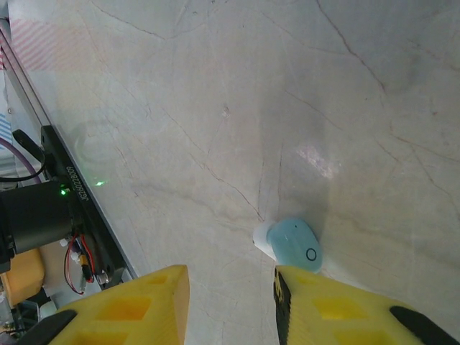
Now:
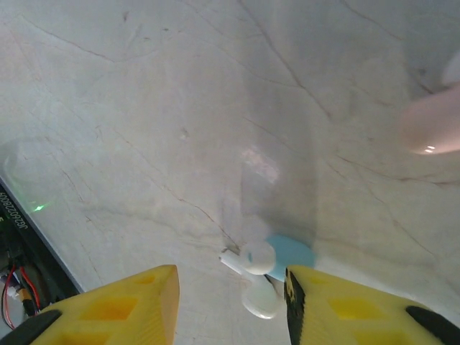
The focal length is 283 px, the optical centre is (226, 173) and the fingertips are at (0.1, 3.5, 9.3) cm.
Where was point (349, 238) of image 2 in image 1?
[397, 231]
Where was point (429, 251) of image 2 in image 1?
out of view
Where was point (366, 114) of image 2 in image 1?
[430, 83]
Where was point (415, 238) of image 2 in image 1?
out of view
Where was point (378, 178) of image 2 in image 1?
[440, 162]
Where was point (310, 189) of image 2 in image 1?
[356, 172]
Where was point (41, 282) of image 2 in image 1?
[96, 251]
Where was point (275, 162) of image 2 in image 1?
[318, 141]
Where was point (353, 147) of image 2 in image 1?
[410, 124]
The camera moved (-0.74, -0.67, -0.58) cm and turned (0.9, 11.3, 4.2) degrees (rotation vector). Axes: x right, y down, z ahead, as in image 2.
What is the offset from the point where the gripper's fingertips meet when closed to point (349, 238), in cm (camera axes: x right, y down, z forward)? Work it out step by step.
Same point in image 1: (397, 231)
Lens distortion: small
Corrected for the turn = (397, 231) rotated by (-0.9, -11.3, -4.2) degrees = (332, 220)
Parallax in y = 220 - 238 = -18 px
Pixels from centre = 220 - 173 = 47 px
Depth = (focal length · move down - pixels from centre · move ahead) / parallax = (283 · (-0.67) - 47 · (-0.58)) / (-18) = (-189.61 - (-27.26)) / (-18) = -162.35 / (-18) = 9.0 cm
Right of the camera = (x - centre x) · depth / focal length = (349 - 226) · 9.0 / 283 = 3.9 cm
Down from the camera = (y - centre y) · depth / focal length = (238 - 173) · 9.0 / 283 = 2.1 cm
Offset = (right, down, depth) - fingertips = (3.9, 2.1, 9.0) - (0.1, 3.5, 9.3) = (3.8, -1.4, -0.3) cm
Between the fingers? maybe
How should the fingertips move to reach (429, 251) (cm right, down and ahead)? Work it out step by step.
Same point in image 1: out of view, so can't triangulate
Depth by eye ≈ 8.4 cm
Right of the camera = (x - centre x) · depth / focal length = (429 - 226) · 8.4 / 283 = 6.0 cm
Down from the camera = (y - centre y) · depth / focal length = (251 - 173) · 8.4 / 283 = 2.3 cm
Offset = (right, down, depth) - fingertips = (6.0, 2.3, 8.4) - (0.1, 3.5, 9.3) = (5.9, -1.2, -0.9) cm
Between the fingers? no
